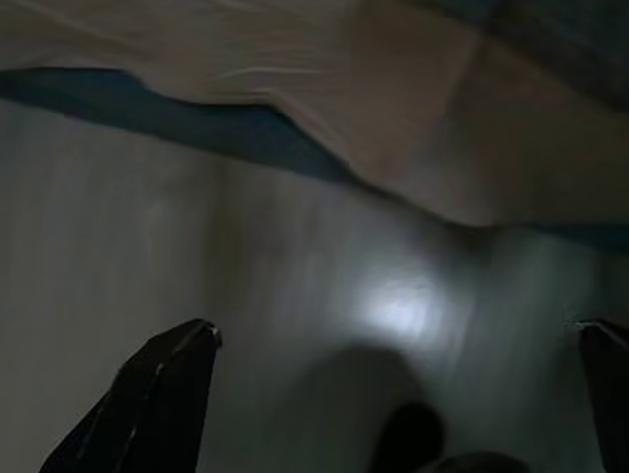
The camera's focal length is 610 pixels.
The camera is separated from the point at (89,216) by 65.9 centimeters.
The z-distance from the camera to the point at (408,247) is 63.2 centimeters.
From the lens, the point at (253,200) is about 64.0 centimeters away.
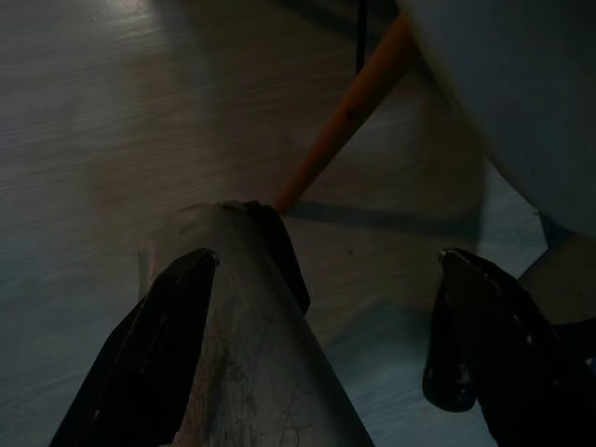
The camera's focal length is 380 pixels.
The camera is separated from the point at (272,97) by 44.9 centimeters.
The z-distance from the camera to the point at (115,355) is 7.0 centimeters.
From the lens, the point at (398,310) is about 47.3 centimeters away.
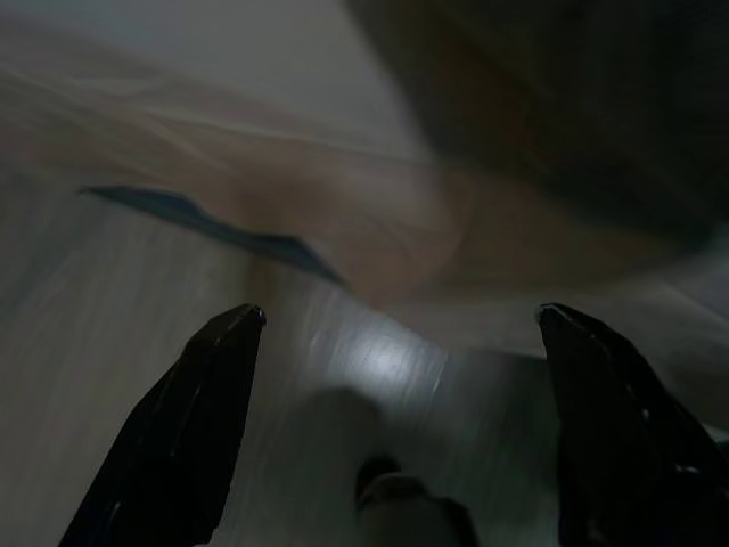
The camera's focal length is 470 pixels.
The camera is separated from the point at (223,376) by 8.5 centimeters.
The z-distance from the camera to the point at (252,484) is 59.3 centimeters.
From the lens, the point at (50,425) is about 58.9 centimeters away.
